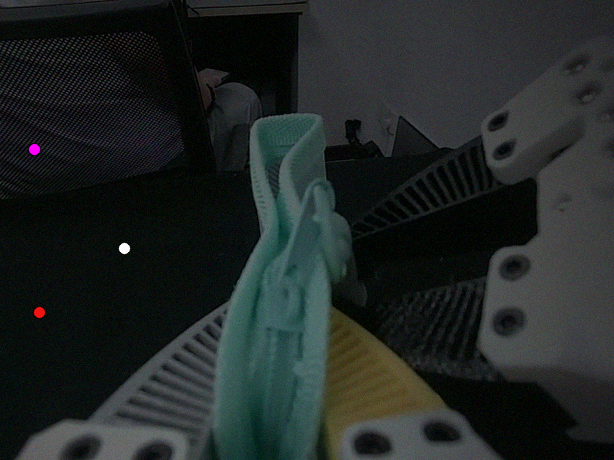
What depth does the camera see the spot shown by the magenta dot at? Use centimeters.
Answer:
57.6
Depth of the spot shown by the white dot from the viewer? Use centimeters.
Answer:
40.5
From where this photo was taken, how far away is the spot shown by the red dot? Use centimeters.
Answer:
34.8
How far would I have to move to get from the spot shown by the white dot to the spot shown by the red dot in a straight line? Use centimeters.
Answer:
8.7
